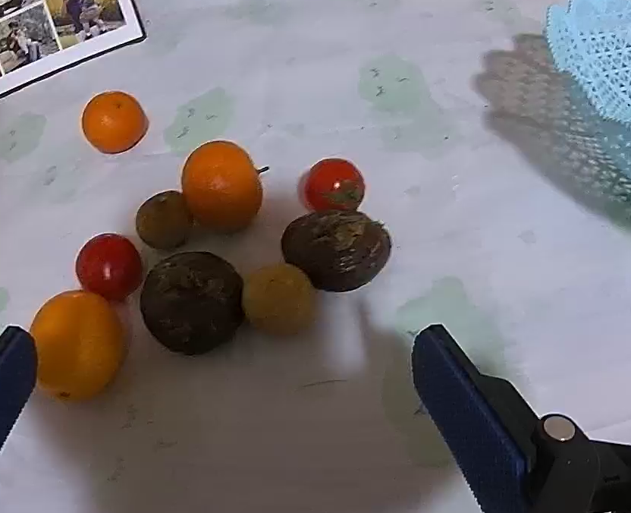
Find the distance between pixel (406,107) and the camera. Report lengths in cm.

~25.6 cm

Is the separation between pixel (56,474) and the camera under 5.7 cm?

no

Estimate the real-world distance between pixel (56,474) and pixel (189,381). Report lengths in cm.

~6.4 cm

